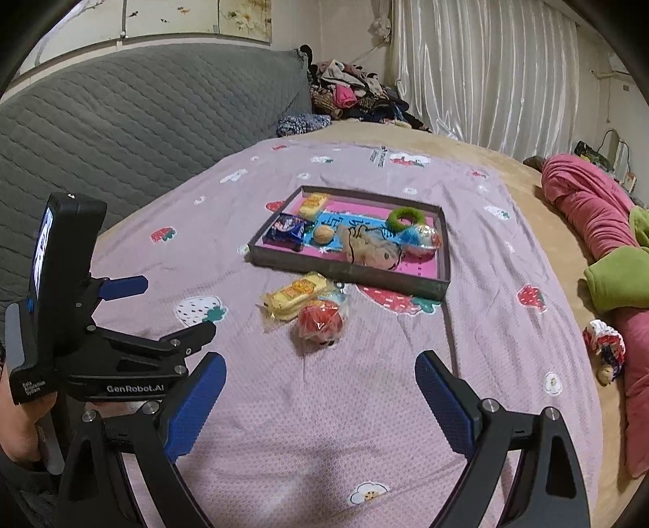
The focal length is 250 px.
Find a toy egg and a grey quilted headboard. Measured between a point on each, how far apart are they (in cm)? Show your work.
Toy egg: pixel (420, 241), depth ~ 35.0 cm
Grey quilted headboard: pixel (170, 109), depth ~ 56.5 cm
Gap across the image ~ 84.4 cm
Depth gap = 56.5 - 35.0 = 21.5 cm
Total distance = sqrt(gap across the image**2 + depth gap**2) = sqrt(84.4**2 + 21.5**2) = 87.1 cm
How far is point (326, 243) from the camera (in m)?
0.411
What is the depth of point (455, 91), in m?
1.569
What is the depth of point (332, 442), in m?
0.186
